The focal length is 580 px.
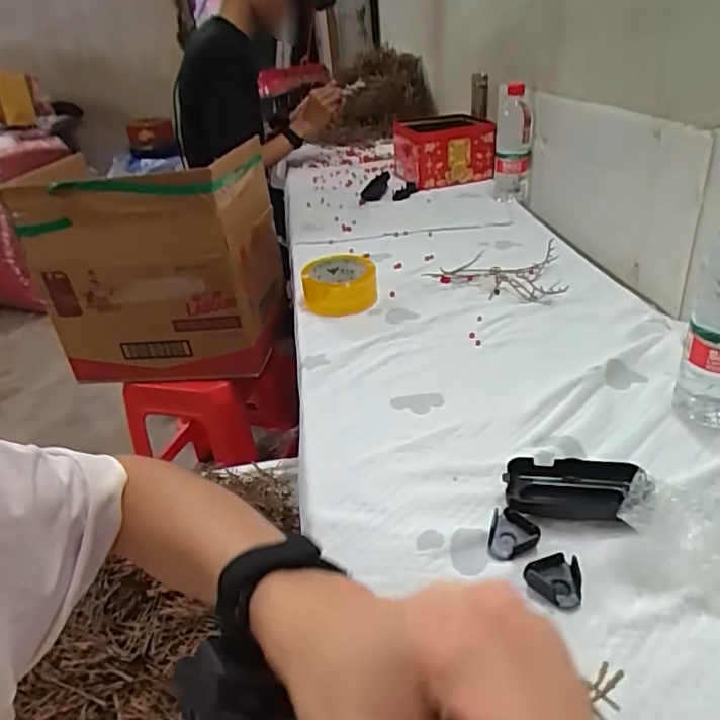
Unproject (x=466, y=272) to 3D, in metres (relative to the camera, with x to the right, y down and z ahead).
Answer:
(0.164, -0.135, 0.898)

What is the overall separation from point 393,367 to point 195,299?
2.060ft

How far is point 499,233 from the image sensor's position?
1.076m

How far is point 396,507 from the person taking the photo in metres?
0.495

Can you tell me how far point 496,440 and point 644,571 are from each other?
0.177 m

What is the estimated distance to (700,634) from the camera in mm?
376

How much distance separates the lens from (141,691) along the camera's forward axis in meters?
0.760

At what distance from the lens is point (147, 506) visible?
0.348 metres

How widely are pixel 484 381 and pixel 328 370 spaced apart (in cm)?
19.0

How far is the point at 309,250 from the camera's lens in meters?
1.131

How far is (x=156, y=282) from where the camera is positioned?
1175mm

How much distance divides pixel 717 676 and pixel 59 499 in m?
0.402

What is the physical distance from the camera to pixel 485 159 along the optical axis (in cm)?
132.2

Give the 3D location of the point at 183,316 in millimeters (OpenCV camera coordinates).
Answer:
(-364, -91, 1205)

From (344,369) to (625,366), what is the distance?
31.7 centimetres

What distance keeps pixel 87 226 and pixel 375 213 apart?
0.581 metres

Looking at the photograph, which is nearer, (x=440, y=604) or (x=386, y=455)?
(x=440, y=604)

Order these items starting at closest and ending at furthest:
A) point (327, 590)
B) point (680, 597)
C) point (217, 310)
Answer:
point (327, 590)
point (680, 597)
point (217, 310)

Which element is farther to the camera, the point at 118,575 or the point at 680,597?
the point at 118,575

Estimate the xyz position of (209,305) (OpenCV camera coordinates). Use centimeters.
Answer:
(-30.5, -11.0, 118.5)

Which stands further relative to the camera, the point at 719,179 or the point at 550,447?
the point at 719,179

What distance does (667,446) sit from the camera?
1.740ft

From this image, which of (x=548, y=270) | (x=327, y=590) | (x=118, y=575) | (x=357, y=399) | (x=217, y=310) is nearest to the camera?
(x=327, y=590)
